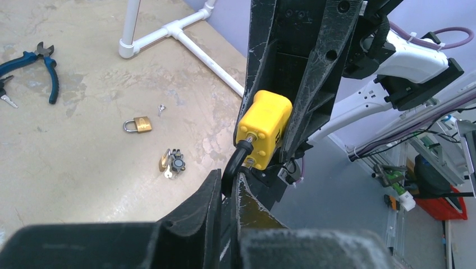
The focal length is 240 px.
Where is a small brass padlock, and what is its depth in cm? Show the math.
Location: (141, 121)
Edge pixels: (123, 127), (150, 123)
Apparent span = √((150 - 123)² + (127 - 123)²) = 27 px
True span ≈ 5.9 cm
Distance = focal length · true span / apparent span = 240 · 5.9 / 27 = 52.4 cm
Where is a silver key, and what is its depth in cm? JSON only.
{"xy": [167, 173], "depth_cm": 53.8}
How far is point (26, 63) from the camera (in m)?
0.491
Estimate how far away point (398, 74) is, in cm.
38.0
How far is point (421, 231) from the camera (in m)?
2.329
